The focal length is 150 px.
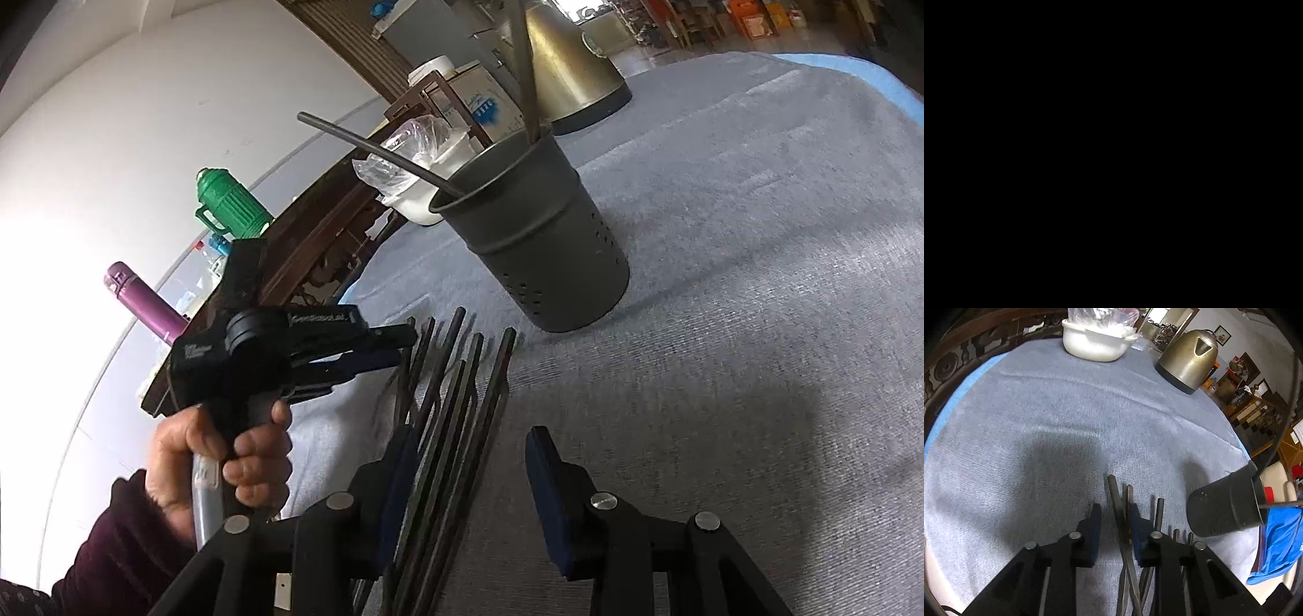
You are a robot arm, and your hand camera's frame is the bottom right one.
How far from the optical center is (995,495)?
10.1cm

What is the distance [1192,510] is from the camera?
0.163 m

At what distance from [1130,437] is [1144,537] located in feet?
0.440

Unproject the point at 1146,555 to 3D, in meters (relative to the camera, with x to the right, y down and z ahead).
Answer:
(0.018, 0.046, 0.068)

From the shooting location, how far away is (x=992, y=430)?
12.1 centimetres

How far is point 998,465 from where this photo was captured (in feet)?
0.368

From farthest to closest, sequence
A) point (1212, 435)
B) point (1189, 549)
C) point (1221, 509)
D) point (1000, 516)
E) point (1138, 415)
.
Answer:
point (1212, 435) > point (1138, 415) > point (1221, 509) > point (1000, 516) > point (1189, 549)

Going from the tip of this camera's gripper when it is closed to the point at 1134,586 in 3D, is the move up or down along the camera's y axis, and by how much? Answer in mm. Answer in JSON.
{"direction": "down", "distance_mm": 69}

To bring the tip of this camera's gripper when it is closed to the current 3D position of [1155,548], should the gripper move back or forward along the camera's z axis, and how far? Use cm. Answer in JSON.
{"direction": "back", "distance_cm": 5.9}

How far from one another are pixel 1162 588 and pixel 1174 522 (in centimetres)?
12.8

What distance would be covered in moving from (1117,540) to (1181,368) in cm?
42.3

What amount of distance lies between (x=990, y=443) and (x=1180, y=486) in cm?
24.2

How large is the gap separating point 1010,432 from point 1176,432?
252 mm

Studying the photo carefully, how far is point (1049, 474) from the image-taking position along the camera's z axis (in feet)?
0.427

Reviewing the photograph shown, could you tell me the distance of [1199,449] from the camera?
0.795 ft

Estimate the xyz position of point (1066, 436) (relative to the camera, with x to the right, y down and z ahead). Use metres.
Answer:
(-0.052, -0.038, 0.153)

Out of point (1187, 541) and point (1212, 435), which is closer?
point (1187, 541)

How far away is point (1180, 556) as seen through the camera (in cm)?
6.3

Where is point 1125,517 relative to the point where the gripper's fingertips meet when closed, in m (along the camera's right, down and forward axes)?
(0.012, 0.010, 0.003)

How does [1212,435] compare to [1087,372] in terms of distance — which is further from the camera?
[1212,435]

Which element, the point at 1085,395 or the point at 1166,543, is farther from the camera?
the point at 1085,395

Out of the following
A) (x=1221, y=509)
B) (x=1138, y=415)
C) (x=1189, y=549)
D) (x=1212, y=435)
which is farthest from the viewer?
(x=1212, y=435)

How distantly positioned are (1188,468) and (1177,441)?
0.050 metres

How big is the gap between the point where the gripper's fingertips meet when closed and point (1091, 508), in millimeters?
20

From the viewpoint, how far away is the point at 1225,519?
117mm

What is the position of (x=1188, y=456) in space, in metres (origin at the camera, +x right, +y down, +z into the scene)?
(0.127, -0.024, 0.219)

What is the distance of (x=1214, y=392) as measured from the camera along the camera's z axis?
9.808 ft
